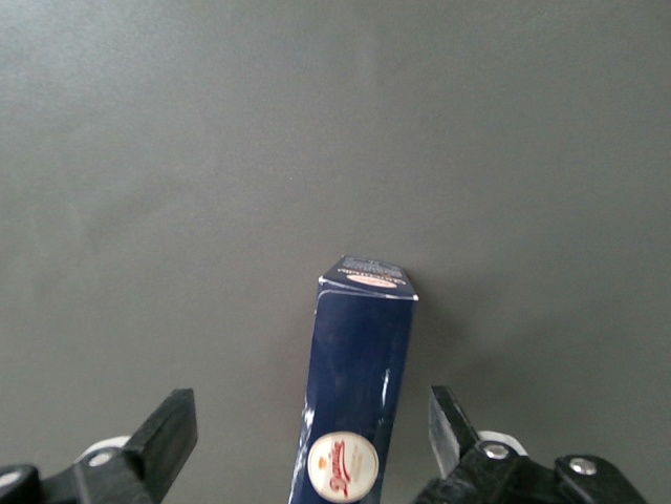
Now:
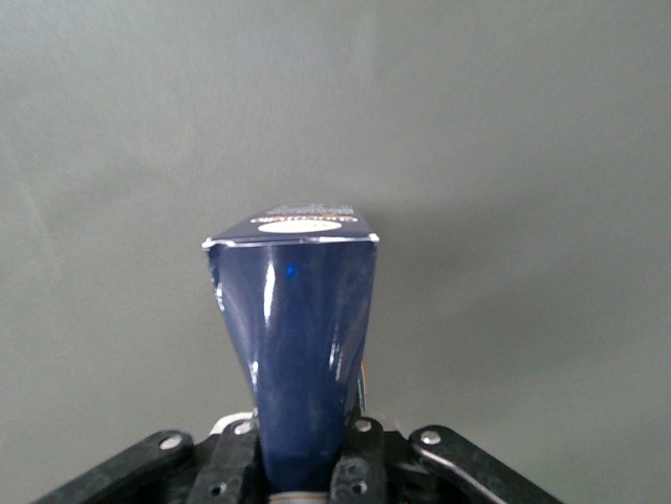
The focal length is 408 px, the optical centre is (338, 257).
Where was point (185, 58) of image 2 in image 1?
[210, 85]
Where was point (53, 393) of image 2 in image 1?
[88, 401]
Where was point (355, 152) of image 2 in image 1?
[363, 155]
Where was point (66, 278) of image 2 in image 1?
[104, 287]
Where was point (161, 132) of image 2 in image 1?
[190, 149]
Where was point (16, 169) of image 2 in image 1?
[66, 191]
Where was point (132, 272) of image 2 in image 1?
[163, 278]
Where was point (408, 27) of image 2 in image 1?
[402, 43]
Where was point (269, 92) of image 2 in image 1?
[284, 108]
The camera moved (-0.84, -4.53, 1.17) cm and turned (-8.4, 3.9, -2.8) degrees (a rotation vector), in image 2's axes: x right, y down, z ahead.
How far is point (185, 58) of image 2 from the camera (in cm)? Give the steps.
In image 1: (210, 85)
Lens distortion: small
Corrected for the turn = (210, 85) rotated by (8.4, -3.9, 2.8) degrees = (178, -4)
Disparity in y = -4 - 58 = -62 px
Pixels from centre = -4 - 257 = -261 px
Depth = (focal length * move down - pixels from centre * move ahead) / disparity = (408 * (-4.53) - (-261) * 1.17) / (-62) = (-1848.24 - (-305.37)) / (-62) = -1542.87 / (-62) = 24.9 cm
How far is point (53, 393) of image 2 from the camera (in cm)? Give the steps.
In image 1: (88, 401)
Lens distortion: small
Corrected for the turn = (88, 401) rotated by (8.4, -3.9, 2.8) degrees = (53, 329)
Disparity in y = 329 - 393 = -64 px
Pixels from centre = 329 - 257 = 72 px
Depth = (focal length * move down - pixels from centre * move ahead) / disparity = (408 * (-4.53) - 72 * 1.17) / (-64) = (-1848.24 - 84.24) / (-64) = -1932.48 / (-64) = 30.2 cm
